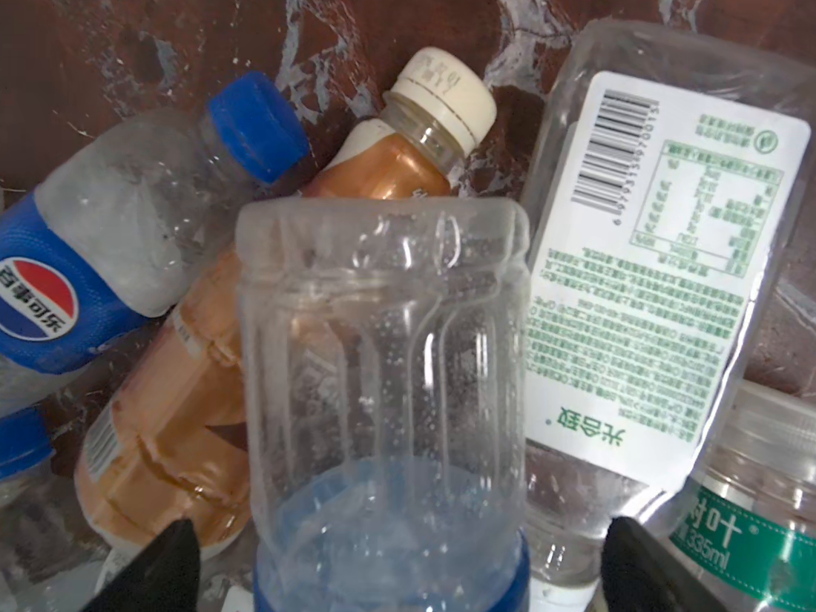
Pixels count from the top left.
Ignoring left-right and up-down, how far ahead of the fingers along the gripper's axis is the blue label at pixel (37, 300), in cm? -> 7.5
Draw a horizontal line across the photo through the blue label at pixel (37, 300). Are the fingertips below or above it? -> below
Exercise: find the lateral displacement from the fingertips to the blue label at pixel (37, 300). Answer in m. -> left: 0.113
